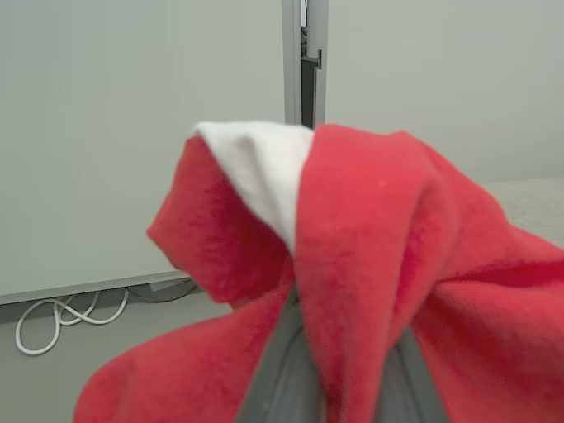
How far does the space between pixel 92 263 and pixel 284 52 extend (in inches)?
20.89

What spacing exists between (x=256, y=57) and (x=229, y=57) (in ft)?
0.141

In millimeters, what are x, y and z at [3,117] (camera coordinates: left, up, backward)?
(426, 144, -686)

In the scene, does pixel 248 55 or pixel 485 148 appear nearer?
pixel 248 55

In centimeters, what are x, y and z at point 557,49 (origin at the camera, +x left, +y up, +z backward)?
(-56.8, 33.8, -76.1)

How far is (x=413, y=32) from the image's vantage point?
2.333ft

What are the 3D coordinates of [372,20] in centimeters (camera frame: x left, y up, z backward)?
(-15.6, 33.3, -69.3)

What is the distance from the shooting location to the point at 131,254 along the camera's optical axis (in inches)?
32.65

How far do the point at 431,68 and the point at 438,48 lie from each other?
0.125 ft

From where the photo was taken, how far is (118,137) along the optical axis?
726 mm

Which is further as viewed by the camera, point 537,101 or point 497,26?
point 537,101

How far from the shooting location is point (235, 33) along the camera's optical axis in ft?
2.224

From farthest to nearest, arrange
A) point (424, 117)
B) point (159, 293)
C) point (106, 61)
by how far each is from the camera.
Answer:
1. point (159, 293)
2. point (424, 117)
3. point (106, 61)

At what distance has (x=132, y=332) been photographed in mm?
828

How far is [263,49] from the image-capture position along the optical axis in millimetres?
694

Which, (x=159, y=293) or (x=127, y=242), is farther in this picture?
(x=159, y=293)

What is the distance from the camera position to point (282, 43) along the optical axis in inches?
27.35

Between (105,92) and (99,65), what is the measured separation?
4.1cm

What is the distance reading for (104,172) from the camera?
74.9cm

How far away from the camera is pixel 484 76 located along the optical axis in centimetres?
76.6

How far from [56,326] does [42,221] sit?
0.732 ft

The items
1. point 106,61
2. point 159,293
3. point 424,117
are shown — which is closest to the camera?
point 106,61

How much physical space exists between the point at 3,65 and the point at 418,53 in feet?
2.188
